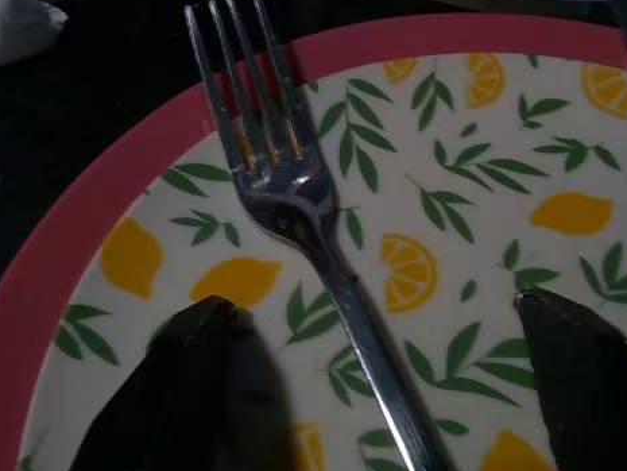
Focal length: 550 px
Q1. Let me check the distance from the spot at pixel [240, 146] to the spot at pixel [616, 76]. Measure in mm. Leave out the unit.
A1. 101

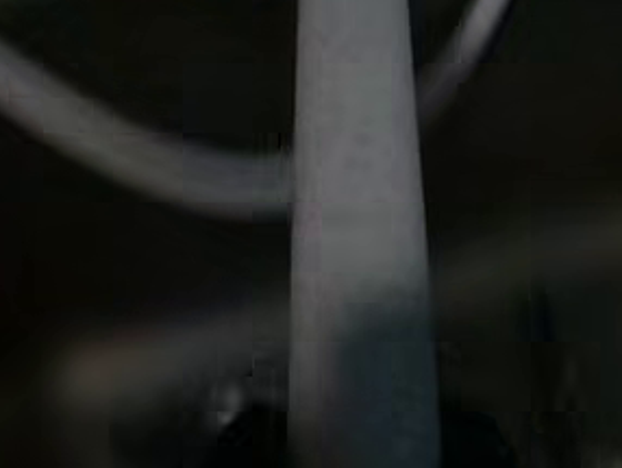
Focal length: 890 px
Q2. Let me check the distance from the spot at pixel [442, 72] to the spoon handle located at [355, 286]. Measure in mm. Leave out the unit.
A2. 256

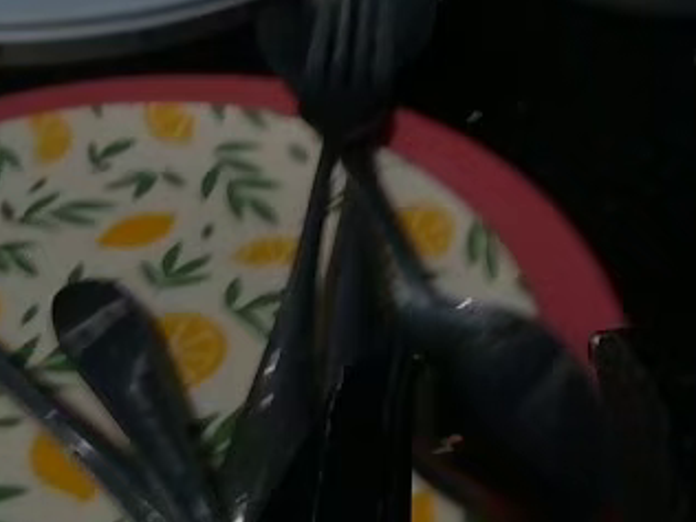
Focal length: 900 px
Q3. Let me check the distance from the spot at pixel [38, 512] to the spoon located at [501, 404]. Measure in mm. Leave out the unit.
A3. 91

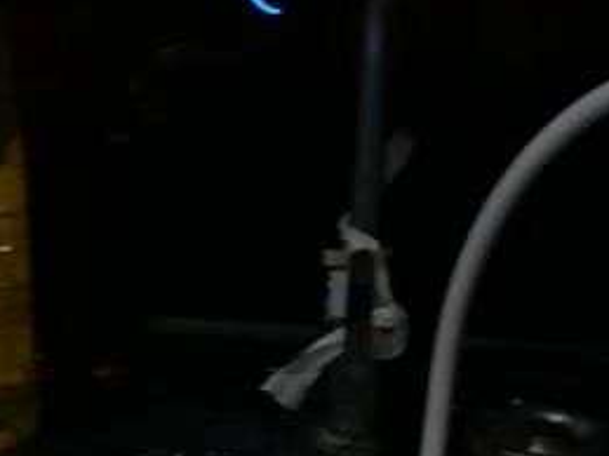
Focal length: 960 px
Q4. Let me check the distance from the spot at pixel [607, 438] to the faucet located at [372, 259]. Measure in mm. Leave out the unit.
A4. 173

